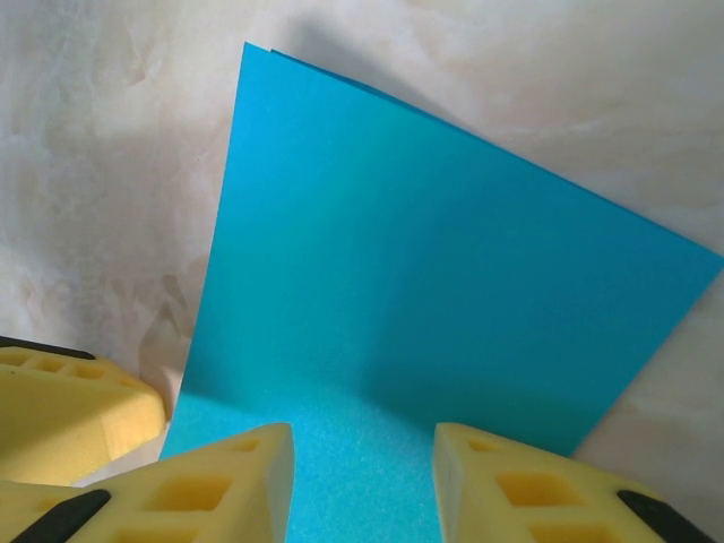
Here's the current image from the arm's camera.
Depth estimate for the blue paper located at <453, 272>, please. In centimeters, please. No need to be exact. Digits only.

9

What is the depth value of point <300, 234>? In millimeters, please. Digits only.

104

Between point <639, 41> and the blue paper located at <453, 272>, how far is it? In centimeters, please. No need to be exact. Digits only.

5

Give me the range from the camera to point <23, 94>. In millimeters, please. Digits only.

199

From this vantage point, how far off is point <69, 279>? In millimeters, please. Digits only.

192

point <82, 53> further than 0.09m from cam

yes

